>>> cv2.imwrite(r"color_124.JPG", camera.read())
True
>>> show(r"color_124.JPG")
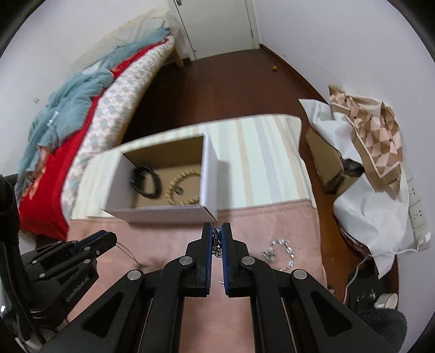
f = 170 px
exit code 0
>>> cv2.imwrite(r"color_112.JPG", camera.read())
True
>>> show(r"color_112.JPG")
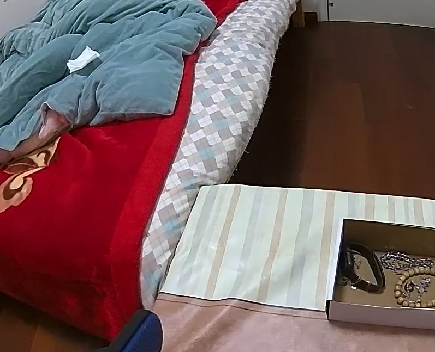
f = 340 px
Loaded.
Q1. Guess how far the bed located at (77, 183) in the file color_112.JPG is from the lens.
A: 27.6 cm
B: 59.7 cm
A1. B: 59.7 cm

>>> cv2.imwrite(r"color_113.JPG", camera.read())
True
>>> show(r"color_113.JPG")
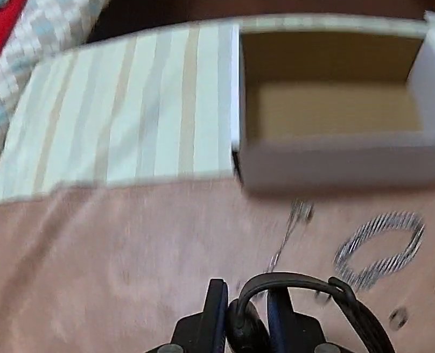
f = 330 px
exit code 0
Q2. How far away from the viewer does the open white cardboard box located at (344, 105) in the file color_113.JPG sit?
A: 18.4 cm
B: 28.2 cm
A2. B: 28.2 cm

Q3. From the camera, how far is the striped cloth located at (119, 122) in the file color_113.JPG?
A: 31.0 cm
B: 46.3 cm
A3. A: 31.0 cm

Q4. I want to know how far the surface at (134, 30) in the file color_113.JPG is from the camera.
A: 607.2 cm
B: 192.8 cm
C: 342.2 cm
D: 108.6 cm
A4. D: 108.6 cm

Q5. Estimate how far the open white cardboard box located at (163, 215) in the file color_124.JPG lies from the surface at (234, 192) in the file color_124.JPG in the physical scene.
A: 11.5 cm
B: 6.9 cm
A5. A: 11.5 cm

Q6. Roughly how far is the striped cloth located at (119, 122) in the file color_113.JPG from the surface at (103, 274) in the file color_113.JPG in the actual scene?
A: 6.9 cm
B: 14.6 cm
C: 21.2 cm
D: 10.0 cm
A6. B: 14.6 cm

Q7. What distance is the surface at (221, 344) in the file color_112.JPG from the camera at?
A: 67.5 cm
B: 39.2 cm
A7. B: 39.2 cm

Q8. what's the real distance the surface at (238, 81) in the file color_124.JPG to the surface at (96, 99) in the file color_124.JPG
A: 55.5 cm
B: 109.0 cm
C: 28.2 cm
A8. B: 109.0 cm

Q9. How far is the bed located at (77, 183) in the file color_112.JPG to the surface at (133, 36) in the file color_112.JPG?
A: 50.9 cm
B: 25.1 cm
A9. A: 50.9 cm

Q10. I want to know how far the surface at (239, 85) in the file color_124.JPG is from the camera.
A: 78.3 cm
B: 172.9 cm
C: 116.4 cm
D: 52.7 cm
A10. C: 116.4 cm

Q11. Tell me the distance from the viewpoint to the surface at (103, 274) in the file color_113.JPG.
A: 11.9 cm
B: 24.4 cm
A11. B: 24.4 cm

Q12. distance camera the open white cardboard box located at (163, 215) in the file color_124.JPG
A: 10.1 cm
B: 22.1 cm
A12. B: 22.1 cm

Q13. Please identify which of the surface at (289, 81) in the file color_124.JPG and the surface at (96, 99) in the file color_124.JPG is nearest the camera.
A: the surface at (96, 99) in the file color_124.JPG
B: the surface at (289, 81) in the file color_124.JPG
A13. A: the surface at (96, 99) in the file color_124.JPG

